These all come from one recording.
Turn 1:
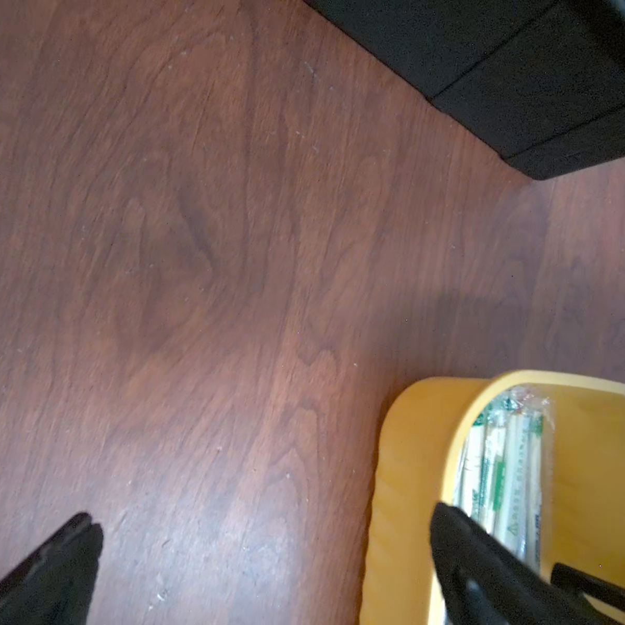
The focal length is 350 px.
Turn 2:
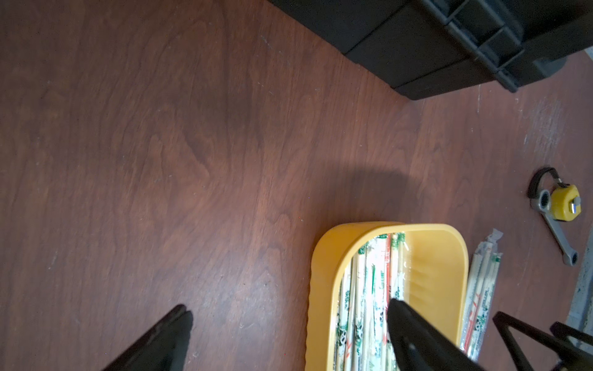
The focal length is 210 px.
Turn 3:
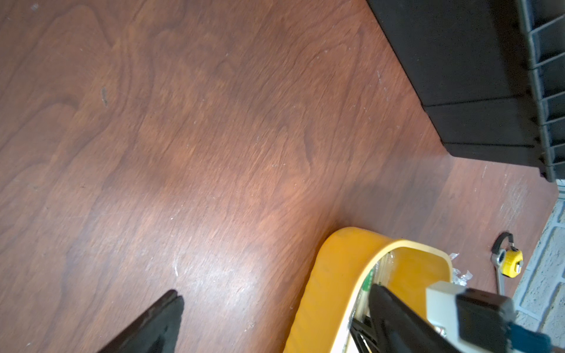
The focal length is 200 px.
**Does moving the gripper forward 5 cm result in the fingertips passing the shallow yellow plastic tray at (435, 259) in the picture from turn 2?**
nope

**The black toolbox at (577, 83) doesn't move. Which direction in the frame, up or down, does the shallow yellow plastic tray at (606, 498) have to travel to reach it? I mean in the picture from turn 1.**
up

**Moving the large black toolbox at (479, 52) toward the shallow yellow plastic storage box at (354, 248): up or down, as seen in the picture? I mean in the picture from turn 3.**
down

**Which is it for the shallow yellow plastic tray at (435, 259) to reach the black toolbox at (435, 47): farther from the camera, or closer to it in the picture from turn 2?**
closer

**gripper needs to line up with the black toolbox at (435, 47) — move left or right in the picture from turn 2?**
right

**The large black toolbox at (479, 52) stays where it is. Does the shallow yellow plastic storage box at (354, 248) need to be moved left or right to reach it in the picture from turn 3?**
right

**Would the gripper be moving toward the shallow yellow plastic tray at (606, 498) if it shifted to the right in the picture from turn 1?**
yep

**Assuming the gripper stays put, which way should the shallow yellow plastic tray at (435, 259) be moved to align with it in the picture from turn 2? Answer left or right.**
left

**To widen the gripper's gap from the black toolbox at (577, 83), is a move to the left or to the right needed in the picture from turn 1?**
left

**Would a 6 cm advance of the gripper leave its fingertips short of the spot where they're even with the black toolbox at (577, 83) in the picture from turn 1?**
yep

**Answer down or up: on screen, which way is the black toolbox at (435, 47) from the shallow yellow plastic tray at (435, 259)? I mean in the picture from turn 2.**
up

